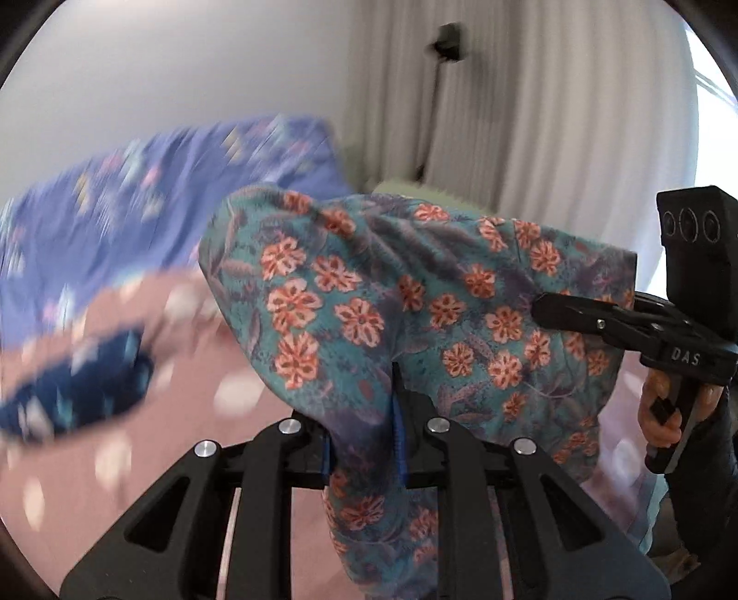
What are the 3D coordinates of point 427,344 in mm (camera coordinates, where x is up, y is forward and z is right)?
(-20, 131, 29)

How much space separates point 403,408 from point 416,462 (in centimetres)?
2.4

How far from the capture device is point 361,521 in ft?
0.30

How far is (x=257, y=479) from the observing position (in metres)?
0.06

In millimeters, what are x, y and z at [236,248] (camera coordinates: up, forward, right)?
(23, 117, -58)

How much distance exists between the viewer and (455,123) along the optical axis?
0.98 m

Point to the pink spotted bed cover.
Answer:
[115,443]

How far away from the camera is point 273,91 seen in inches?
39.42

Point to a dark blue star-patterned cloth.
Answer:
[78, 387]

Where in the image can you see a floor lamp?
[447,41]

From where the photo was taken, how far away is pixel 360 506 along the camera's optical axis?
9.1 centimetres

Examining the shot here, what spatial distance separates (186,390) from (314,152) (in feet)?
3.51

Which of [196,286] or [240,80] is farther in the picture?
[240,80]

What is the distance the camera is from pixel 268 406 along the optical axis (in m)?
0.30

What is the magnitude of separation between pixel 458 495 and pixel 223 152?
3.722ft

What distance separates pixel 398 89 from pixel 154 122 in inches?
42.79

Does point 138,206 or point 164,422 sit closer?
point 164,422

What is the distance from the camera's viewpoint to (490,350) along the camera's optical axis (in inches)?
5.18

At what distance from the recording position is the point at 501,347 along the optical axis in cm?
13.1
